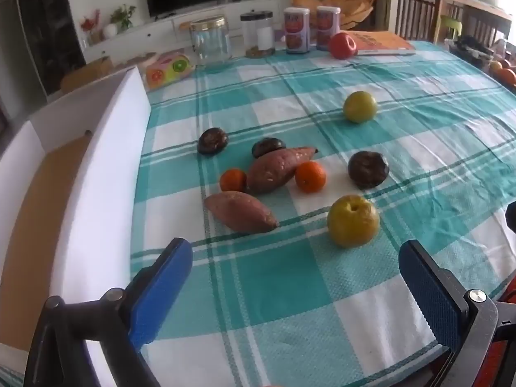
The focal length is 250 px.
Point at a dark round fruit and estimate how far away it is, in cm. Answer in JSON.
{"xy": [268, 146], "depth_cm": 30.3}
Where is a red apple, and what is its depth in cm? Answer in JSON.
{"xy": [342, 45], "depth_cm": 54.5}
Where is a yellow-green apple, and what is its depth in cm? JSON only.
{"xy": [353, 221], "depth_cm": 21.1}
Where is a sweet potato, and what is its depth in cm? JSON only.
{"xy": [240, 212], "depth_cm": 23.3}
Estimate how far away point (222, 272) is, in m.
0.220
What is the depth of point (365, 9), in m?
1.649
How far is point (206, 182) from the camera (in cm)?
30.3
